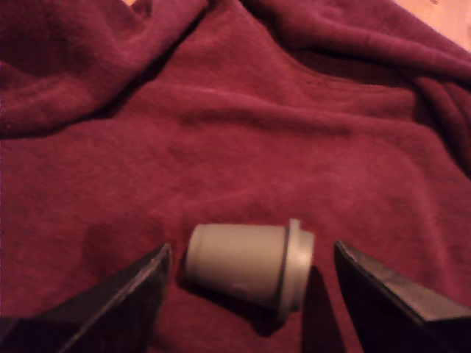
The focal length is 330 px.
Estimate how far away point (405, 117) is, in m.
0.20
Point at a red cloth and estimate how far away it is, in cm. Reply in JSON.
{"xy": [159, 118], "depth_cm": 17.1}
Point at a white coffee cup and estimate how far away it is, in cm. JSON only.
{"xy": [255, 264], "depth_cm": 11.3}
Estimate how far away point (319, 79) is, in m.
0.21
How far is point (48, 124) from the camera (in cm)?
15.4
